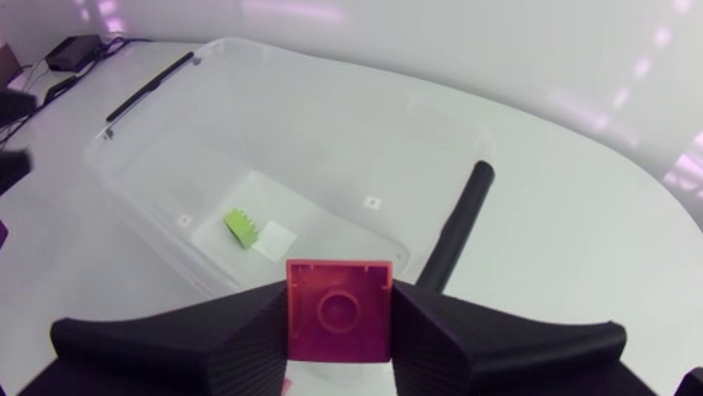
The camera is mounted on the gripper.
Input: In terms of distance from the camera, does the point at <575, 18> exceed the point at <513, 40>? Return JSON.
Output: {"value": false}
Input: Estimate depth: the point at <86, 153>. In cm, please. Return JSON.
Output: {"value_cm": 20.4}
Input: Please compare the point at <430, 363> and the point at <352, 283> and say which is nearer to the camera. Return JSON.
Output: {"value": "point at <430, 363>"}
Input: Could you check if the point at <237, 3> is closer to the camera than 100 centimeters? Return JSON.
Output: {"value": true}
